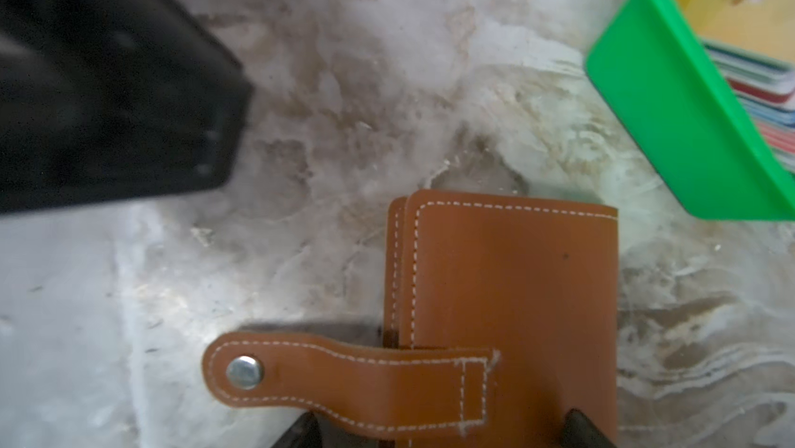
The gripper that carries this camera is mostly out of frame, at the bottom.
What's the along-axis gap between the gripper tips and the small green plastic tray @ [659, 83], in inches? approximately 1.9 in
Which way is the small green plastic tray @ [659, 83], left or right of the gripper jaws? right
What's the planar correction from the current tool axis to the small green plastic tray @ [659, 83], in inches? right: 2.6 in, up: 3.4 in
